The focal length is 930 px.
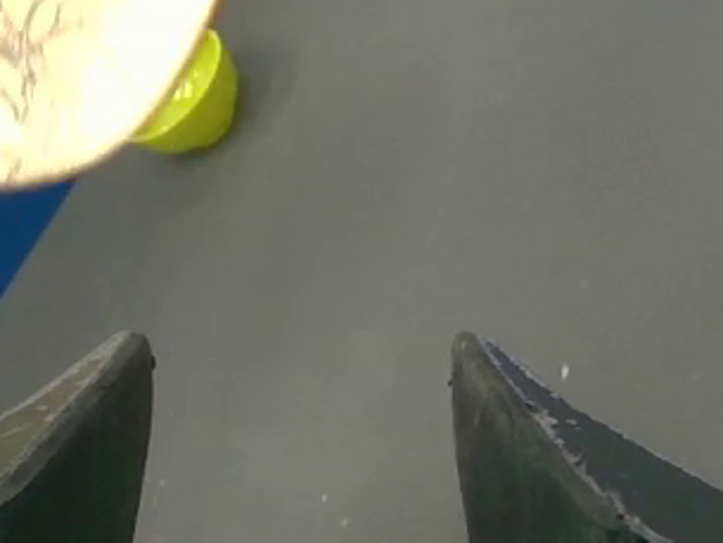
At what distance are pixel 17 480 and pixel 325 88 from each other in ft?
2.11

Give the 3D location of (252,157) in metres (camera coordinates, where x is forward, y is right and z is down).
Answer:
(0.717, -0.085, -0.089)

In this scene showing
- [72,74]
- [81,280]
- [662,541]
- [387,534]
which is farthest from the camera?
[81,280]

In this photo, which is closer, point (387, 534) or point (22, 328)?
point (387, 534)

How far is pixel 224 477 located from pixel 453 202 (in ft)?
0.74

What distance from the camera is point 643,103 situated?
55.0 centimetres

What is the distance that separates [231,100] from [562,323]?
1.132 feet

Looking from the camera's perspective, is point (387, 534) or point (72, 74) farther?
point (387, 534)

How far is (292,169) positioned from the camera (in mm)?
686

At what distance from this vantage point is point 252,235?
26.64 inches

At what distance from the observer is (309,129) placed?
698mm

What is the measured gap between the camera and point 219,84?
70.7 cm

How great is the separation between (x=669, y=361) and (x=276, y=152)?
348 millimetres

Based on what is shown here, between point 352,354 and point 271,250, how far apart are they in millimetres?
119

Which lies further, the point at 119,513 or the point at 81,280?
the point at 81,280

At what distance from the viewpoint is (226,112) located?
731 millimetres

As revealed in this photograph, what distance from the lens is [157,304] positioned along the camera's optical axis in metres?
0.70

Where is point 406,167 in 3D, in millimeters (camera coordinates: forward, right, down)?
(627, 30, -71)

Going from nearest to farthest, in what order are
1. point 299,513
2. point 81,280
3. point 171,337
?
point 299,513, point 171,337, point 81,280

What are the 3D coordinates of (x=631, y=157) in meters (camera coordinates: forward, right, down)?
(0.536, 0.154, -0.066)

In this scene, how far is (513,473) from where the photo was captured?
0.11m

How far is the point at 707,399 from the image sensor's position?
0.45 m

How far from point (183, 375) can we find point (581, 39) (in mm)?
350
